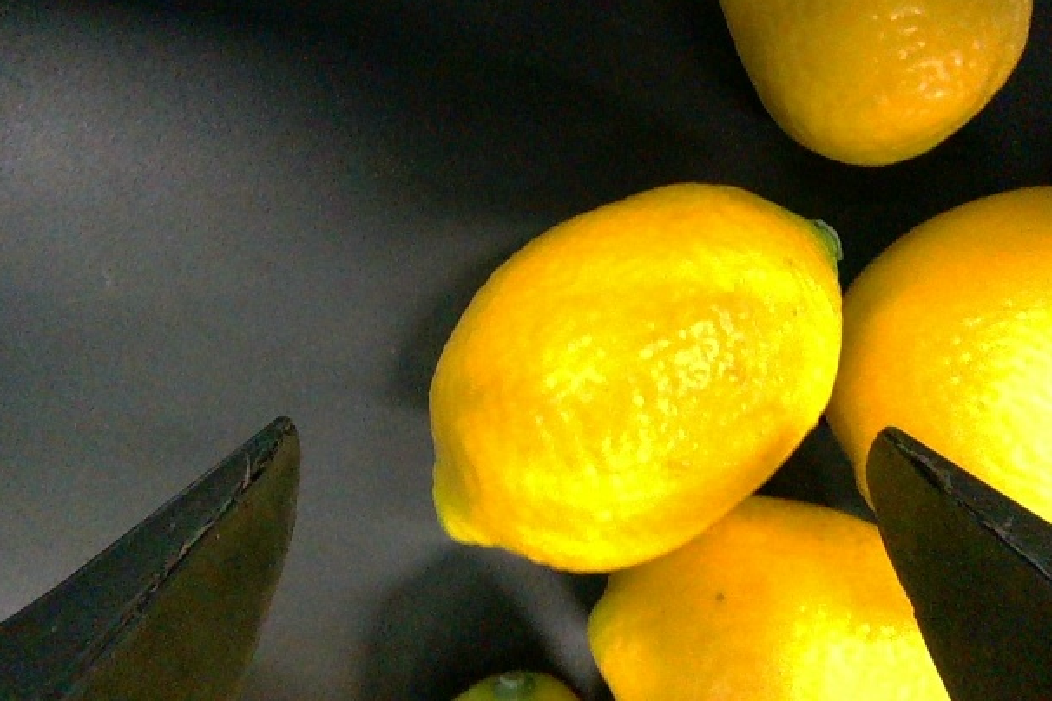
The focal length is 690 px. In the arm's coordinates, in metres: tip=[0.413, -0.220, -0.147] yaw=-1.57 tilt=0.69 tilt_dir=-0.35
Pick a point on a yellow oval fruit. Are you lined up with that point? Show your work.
Yellow oval fruit: at (639, 366)
Going straight down, the gripper lands at: (580, 447)
Offset right in the picture ≈ 0.007 m
Offset up in the picture ≈ 0.011 m
Picture right, in the arm's axes = (cos(yaw), sin(yaw)) = (cos(-1.57), sin(-1.57)) = (0.001, -1.000)
Picture up, in the arm's axes = (-sin(yaw), cos(yaw)) = (1.000, 0.001)
Move = offset right × picture right + offset up × picture up = 0.007 × (0.001, -1.000) + 0.011 × (1.000, 0.001) = (0.011, -0.007) m
Goal = tip + move = (0.413, -0.220) + (0.011, -0.007) = (0.424, -0.227) m
Distance to move = √(0.011² + (-0.007)²) = 0.013 m
Lined up (within 0.02 m)? 0.013 < 0.02, so yes
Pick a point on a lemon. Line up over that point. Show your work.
Lemon: at (964, 314)
Going straight down, the gripper lands at: (580, 447)
Offset right in the picture ≈ 0.068 m
Offset up in the picture ≈ 0.022 m
Picture right, in the arm's axes = (cos(yaw), sin(yaw)) = (cos(-1.57), sin(-1.57)) = (0.001, -1.000)
Picture up, in the arm's axes = (-sin(yaw), cos(yaw)) = (1.000, 0.001)
Move = offset right × picture right + offset up × picture up = 0.068 × (0.001, -1.000) + 0.022 × (1.000, 0.001) = (0.022, -0.068) m
Goal = tip + move = (0.413, -0.220) + (0.022, -0.068) = (0.435, -0.288) m
Distance to move = √(0.022² + (-0.068)²) = 0.071 m
Already lined up (within 0.02 m)? 0.071 ≥ 0.02, so no
